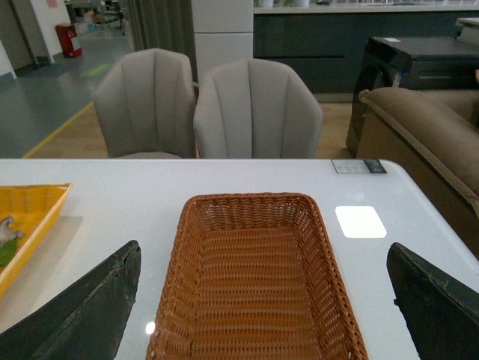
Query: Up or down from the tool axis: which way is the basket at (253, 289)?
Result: down
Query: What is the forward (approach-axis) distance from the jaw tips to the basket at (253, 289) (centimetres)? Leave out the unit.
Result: 24.5
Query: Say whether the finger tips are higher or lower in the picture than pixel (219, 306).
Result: higher
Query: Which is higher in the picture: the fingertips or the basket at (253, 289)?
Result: the fingertips
